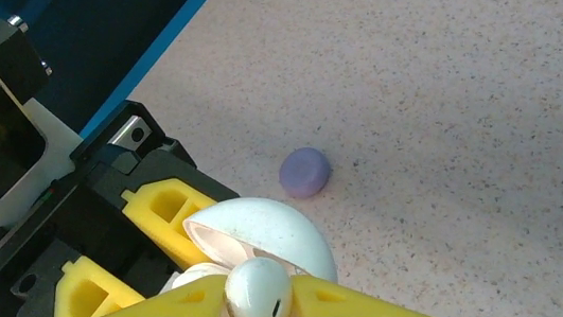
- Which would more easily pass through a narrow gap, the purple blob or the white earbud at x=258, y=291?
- The white earbud.
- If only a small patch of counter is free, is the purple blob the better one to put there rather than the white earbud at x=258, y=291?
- No.
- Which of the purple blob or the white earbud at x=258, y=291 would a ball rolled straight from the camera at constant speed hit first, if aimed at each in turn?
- The white earbud.
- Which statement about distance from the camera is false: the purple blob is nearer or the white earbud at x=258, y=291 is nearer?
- The purple blob is nearer.
